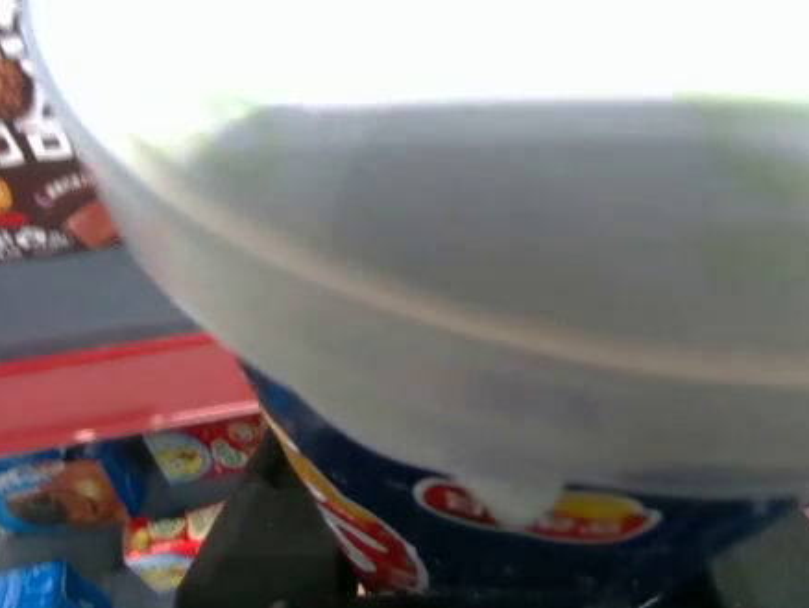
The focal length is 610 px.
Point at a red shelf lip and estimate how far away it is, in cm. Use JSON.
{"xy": [122, 389], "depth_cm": 25.7}
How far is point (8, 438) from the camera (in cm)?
25.5
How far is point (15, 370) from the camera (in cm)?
24.8
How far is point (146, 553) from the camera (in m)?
0.53
